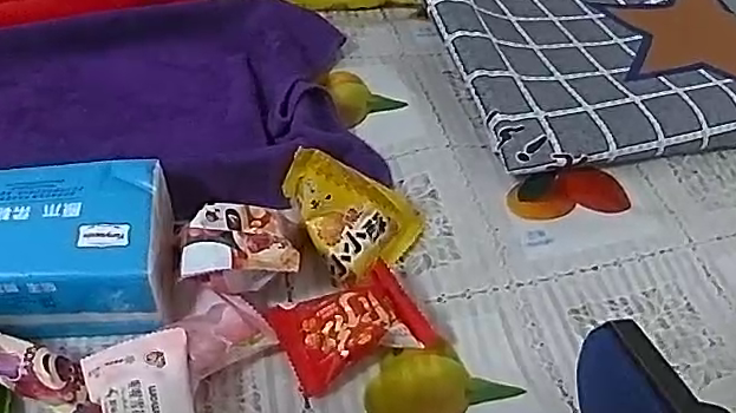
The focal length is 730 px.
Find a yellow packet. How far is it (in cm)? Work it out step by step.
Position in the image: (357, 218)
Edges: (324, 255), (367, 176)
Apparent size = sqrt((367 - 324)^2 + (255 - 176)^2) = 90 px
Actual size ≈ 4.9 cm
Distance = focal length * actual size / apparent size = 730 * 4.9 / 90 = 39.7 cm
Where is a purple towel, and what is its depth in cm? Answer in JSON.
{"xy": [206, 85], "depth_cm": 55.0}
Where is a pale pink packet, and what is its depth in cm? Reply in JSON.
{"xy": [139, 389], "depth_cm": 30.9}
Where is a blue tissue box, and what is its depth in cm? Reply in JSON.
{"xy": [62, 250], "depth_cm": 35.0}
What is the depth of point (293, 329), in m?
0.356
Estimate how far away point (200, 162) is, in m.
0.429
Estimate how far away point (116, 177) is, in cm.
39.0
